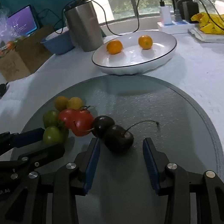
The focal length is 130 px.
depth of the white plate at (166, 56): 18 cm
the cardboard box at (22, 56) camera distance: 36 cm
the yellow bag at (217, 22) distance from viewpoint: 17 cm
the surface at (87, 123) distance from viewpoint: 15 cm
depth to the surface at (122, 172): 12 cm
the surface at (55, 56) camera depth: 46 cm
